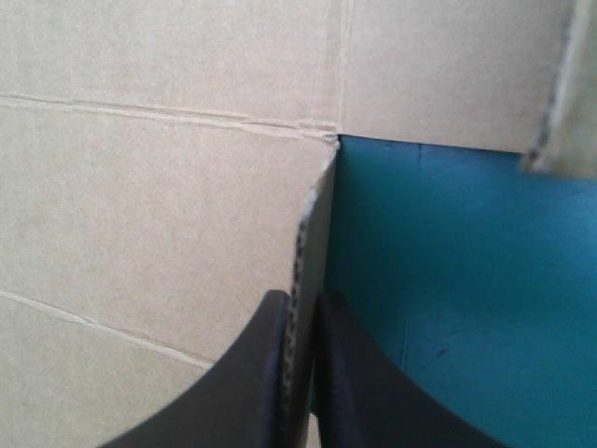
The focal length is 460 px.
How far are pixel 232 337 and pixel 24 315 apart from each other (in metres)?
0.12

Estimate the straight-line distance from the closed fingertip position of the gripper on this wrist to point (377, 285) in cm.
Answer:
4.5

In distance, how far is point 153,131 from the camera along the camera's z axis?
189 mm

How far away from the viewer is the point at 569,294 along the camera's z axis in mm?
135

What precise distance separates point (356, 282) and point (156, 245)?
0.291 feet

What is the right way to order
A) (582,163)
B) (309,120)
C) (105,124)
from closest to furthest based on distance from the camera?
(582,163), (309,120), (105,124)

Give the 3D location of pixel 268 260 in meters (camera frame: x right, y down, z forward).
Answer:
(-0.011, 0.022, 0.175)

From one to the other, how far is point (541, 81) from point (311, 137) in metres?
0.07

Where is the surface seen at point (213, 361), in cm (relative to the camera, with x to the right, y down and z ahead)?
(-3.5, 6.6, 19.2)

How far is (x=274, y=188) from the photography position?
6.69 inches

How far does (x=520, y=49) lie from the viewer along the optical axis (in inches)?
5.18

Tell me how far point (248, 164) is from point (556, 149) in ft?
0.33

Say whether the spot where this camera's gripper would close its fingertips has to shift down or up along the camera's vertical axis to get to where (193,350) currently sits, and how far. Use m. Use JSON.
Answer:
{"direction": "down", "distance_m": 0.030}

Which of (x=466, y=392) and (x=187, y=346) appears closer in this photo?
(x=466, y=392)

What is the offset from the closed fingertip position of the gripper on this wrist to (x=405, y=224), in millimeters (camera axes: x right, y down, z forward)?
(34, -25, 29)

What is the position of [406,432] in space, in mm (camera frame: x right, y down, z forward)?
(15, 31, 63)

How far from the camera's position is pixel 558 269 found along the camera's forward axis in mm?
135

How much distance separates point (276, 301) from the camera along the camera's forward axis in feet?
0.36

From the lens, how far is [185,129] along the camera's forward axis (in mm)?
183

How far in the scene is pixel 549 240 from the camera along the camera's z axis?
0.14m

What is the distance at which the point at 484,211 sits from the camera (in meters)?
0.14

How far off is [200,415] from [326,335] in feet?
0.12

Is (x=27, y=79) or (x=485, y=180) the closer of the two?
(x=485, y=180)

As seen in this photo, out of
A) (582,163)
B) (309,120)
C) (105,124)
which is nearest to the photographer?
(582,163)

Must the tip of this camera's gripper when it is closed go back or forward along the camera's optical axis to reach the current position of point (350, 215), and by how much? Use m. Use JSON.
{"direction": "forward", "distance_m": 0.037}

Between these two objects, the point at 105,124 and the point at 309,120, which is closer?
the point at 309,120

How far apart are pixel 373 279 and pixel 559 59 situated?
0.09m
